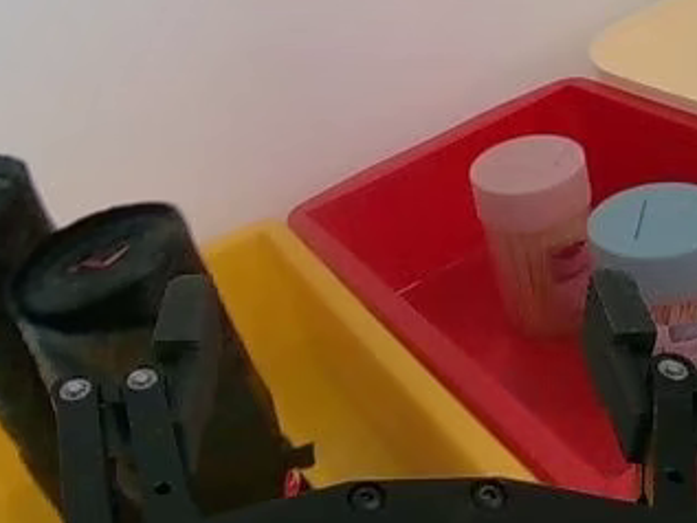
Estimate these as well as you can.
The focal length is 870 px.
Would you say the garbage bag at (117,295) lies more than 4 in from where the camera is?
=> Yes
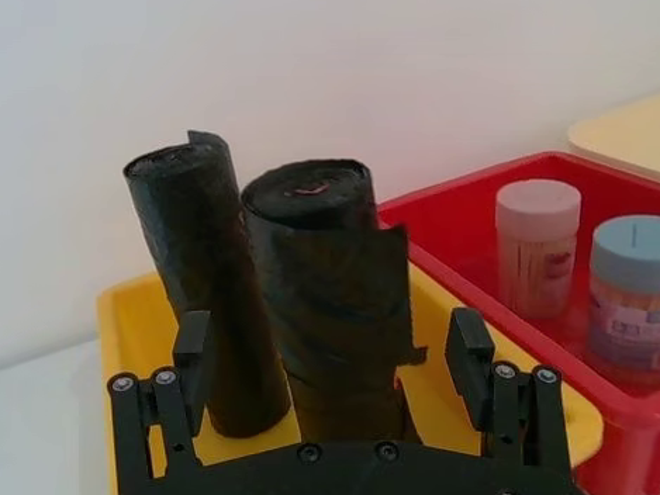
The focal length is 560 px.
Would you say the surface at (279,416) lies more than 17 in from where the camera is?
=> No
